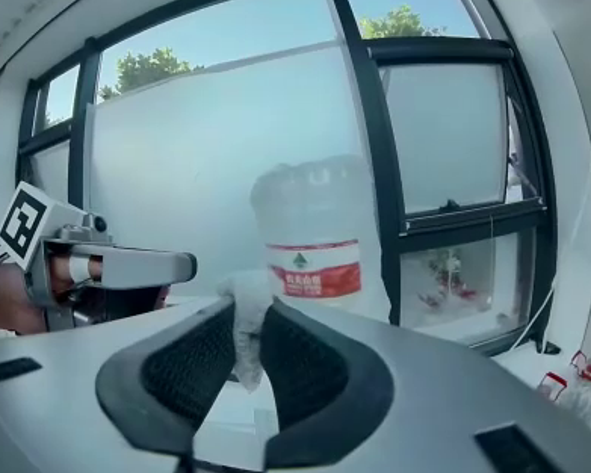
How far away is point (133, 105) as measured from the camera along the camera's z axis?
0.966 meters

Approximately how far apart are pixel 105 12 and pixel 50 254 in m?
1.808

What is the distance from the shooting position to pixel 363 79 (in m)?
0.825

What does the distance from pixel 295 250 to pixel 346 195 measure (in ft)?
0.450

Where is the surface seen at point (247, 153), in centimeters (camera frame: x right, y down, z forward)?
(-21.7, -38.0, 98.5)

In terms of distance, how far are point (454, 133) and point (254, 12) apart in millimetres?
1241

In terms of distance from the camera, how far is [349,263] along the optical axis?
1.415 feet

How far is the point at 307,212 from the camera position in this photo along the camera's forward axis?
0.421 meters

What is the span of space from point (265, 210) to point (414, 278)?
39.53 inches

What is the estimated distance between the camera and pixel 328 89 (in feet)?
3.021

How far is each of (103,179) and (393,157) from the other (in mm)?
1573

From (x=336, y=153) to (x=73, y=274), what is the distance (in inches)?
39.09

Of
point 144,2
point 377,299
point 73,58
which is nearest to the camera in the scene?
point 377,299

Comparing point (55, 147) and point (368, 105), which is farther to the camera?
point (55, 147)

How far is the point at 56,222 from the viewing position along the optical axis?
0.476 feet

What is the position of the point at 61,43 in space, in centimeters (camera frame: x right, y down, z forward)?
(-170.6, -136.4, 72.8)

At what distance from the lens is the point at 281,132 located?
963 mm

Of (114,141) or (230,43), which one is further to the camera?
(114,141)

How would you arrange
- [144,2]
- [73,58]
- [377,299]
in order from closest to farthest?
[377,299] < [144,2] < [73,58]

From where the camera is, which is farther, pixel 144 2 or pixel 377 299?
pixel 144 2

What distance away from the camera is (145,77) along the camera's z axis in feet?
3.111

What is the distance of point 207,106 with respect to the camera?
3.125 feet

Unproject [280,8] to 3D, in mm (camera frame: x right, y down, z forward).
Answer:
(-20, -1220, 861)
